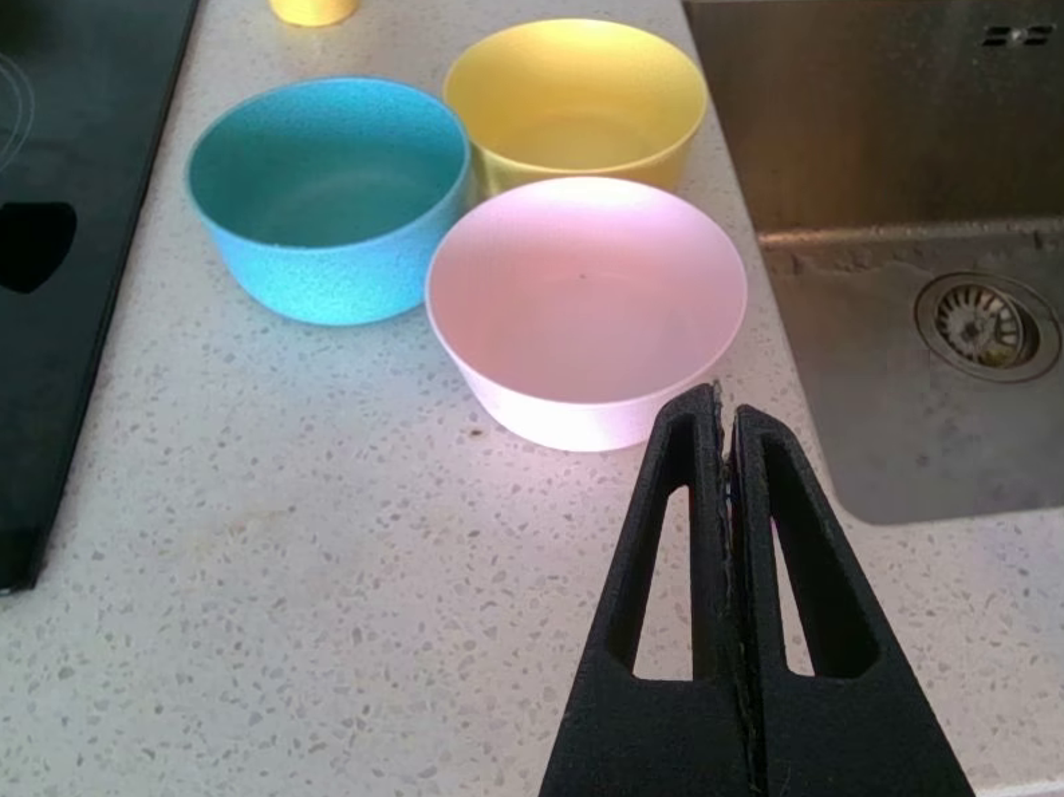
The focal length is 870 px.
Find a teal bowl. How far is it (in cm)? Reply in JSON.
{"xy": [328, 166], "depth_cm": 40.7}
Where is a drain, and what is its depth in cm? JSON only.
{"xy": [984, 316], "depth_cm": 72.0}
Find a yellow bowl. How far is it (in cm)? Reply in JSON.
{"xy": [572, 93], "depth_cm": 44.9}
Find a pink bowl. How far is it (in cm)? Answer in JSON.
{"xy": [584, 276], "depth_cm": 37.6}
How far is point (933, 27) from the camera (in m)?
0.614
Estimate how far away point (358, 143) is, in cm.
40.3
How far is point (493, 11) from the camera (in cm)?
53.1
